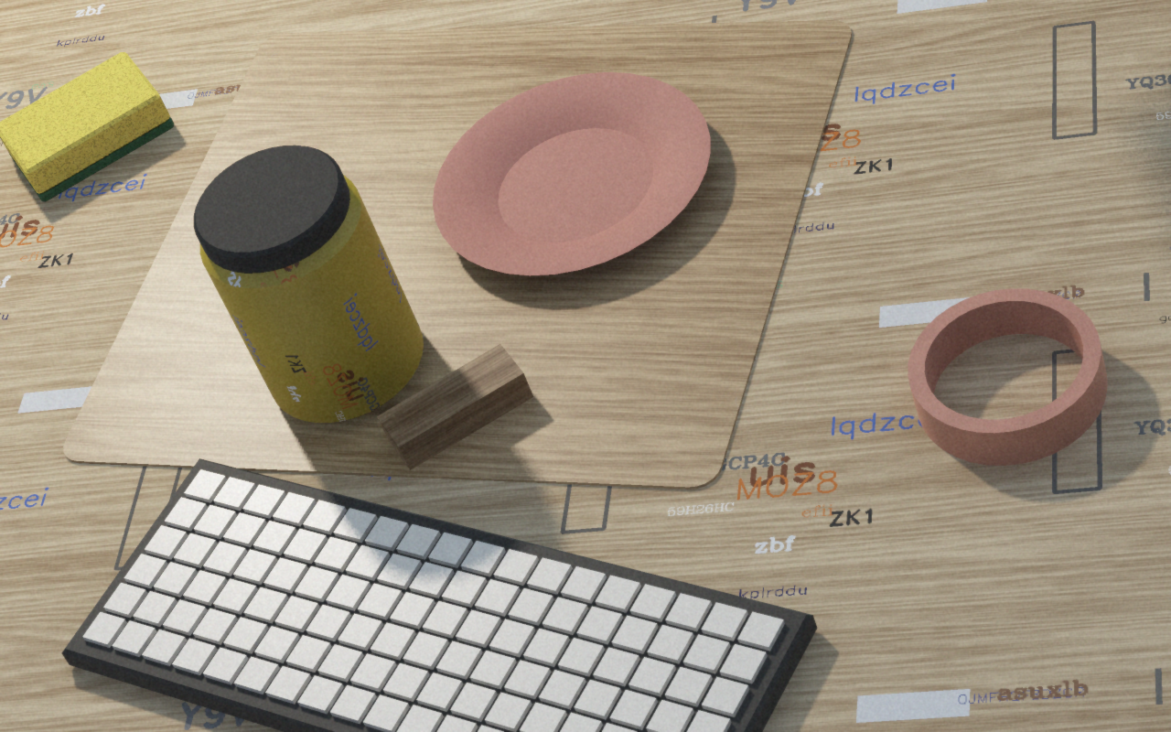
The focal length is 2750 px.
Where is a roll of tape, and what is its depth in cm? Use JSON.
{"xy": [1022, 430], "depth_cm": 128.2}
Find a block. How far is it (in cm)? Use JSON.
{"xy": [455, 406], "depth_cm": 139.6}
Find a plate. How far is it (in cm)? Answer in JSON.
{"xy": [571, 174], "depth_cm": 151.4}
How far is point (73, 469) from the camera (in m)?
1.47
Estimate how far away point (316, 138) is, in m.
1.60
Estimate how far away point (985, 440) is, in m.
1.29
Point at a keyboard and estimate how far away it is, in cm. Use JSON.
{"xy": [420, 624], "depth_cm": 131.1}
